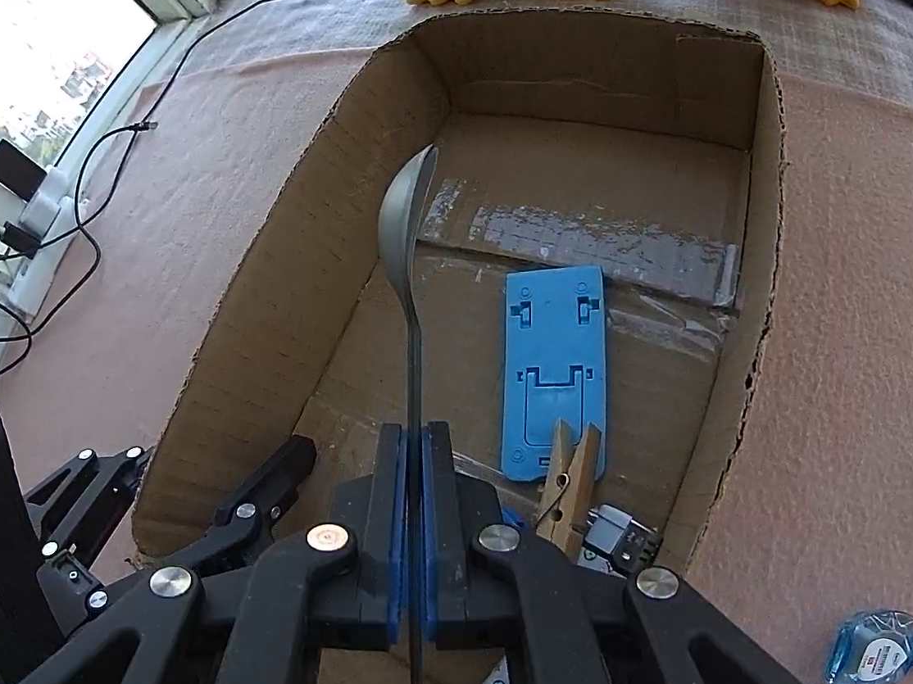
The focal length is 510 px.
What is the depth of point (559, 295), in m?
0.179
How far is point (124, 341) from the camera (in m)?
0.312
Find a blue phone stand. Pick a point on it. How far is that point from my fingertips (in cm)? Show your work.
Where the fingertips would meet: at (417, 447), depth ≈ 12.9 cm
Blue phone stand: at (555, 369), depth ≈ 17.2 cm
Forward = object depth − fingertip depth = 17.2 − 12.9 = 4.3 cm
Right of the fingertips ≈ 4.9 cm
Down from the fingertips ≈ -1.5 cm
Straight-line distance = √(forward² + right² + down²) = √(4.3² + 4.9² + (-1.5)²) = 6.7 cm
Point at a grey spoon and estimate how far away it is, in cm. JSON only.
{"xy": [407, 214], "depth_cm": 11.6}
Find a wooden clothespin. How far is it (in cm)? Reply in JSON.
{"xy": [567, 492], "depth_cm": 14.2}
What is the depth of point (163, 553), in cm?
16.7
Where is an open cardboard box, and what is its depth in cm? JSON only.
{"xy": [264, 312], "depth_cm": 19.7}
